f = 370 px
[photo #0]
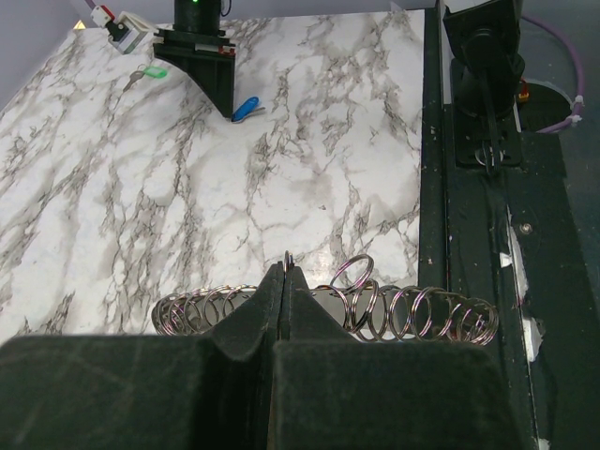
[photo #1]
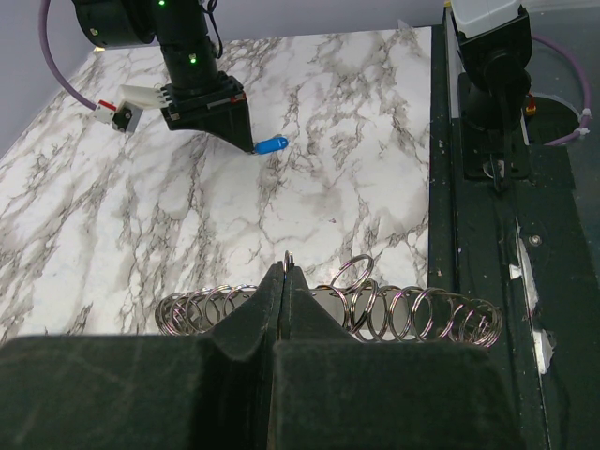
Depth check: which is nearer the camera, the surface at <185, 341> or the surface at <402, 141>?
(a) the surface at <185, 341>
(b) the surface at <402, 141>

a

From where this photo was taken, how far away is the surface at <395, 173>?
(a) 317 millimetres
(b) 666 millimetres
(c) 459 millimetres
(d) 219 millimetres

c

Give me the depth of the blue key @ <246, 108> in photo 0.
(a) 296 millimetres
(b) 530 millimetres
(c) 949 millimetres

b

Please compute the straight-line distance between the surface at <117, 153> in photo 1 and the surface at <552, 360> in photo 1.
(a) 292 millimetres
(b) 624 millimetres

b

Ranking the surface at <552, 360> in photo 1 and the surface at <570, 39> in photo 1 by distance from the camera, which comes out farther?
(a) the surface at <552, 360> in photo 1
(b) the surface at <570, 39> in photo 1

b

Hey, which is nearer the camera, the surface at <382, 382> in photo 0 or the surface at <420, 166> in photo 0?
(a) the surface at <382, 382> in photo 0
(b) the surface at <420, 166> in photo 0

a

